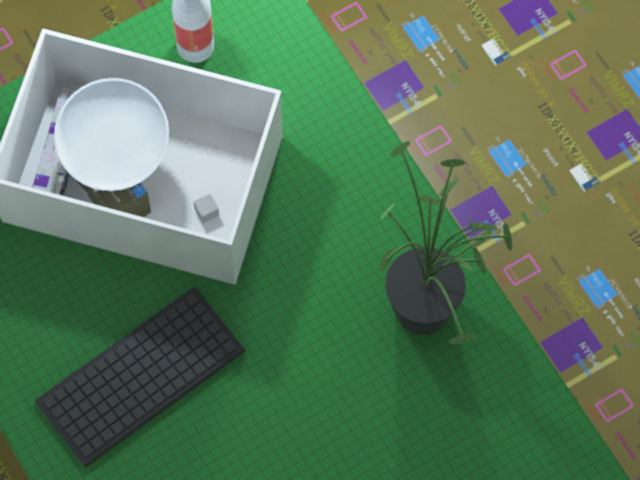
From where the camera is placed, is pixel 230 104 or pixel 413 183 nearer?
pixel 413 183

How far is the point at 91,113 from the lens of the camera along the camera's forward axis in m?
3.464

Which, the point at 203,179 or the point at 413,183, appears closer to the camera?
the point at 413,183

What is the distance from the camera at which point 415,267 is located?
3.373m

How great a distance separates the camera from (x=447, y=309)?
3.349 m

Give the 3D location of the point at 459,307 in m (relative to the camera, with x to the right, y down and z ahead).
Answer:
(0.215, 0.104, 3.465)

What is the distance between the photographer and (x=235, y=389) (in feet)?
11.209

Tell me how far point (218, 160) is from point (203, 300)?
0.240m

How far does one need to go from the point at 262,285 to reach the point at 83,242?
0.287 meters

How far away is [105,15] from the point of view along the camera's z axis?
437.3 centimetres

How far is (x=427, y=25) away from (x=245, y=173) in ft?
3.082

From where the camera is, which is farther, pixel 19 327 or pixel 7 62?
pixel 7 62

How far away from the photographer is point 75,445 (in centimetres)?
336.9

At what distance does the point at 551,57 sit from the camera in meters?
4.342

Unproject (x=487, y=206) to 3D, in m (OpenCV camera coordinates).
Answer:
(0.315, -0.063, 4.229)

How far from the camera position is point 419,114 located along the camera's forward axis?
14.100 feet

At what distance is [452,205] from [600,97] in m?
0.365
